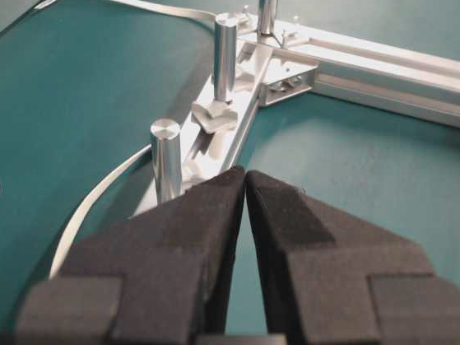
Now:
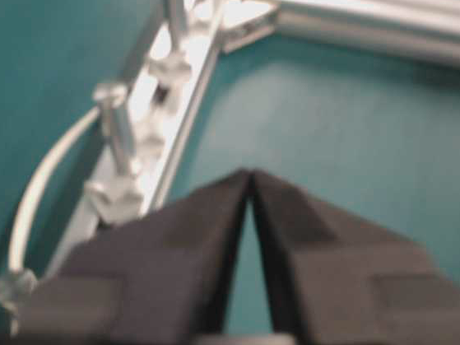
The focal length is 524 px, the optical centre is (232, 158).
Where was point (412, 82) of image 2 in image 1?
[444, 145]
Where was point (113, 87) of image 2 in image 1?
[167, 123]
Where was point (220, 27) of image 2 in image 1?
[262, 80]
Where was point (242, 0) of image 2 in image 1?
[282, 61]
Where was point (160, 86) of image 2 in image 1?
[204, 131]
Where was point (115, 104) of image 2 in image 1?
[168, 136]
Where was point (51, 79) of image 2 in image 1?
[99, 121]
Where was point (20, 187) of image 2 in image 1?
[63, 218]
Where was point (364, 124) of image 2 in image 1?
[396, 181]
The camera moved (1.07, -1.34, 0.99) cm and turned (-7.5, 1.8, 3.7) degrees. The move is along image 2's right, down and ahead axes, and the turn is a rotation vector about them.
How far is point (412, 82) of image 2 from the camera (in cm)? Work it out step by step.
In image 1: (444, 145)
Lens distortion: small
Without the rotation = (444, 145) rotated by (7.5, -1.8, -3.7) degrees = (424, 63)
Shift in y = 63 - 82 = -19 px
Pixels from centre = 63 - 158 = -95 px
Depth = (focal length · move down - pixels from centre · move ahead) / shift = (524 · (-1.34) - (-95) · 0.99) / (-19) = (-702.16 - (-94.05)) / (-19) = -608.11 / (-19) = 32.0 cm
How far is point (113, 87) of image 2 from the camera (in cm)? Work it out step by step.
In image 1: (167, 123)
Lens distortion: small
Without the rotation = (167, 123) rotated by (7.5, -1.8, -3.7) degrees = (145, 58)
Shift in x = 145 - 113 = 32 px
Pixels from centre = 145 - 232 = -87 px
Depth = (focal length · move right - pixels from centre · move ahead) / shift = (524 · 1.07 - (-87) · 0.99) / 32 = (560.68 - (-86.13)) / 32 = 646.81 / 32 = 20.2 cm
